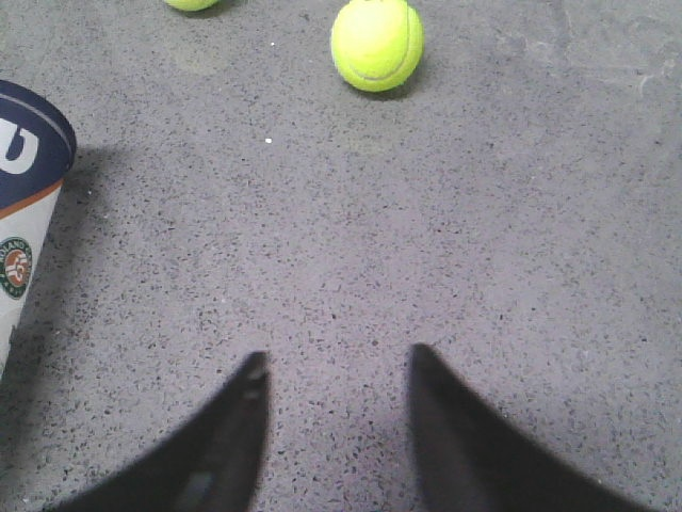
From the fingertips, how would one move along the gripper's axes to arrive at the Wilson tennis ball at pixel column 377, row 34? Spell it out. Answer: Right: two centimetres, up: eight centimetres, forward: twenty-nine centimetres.
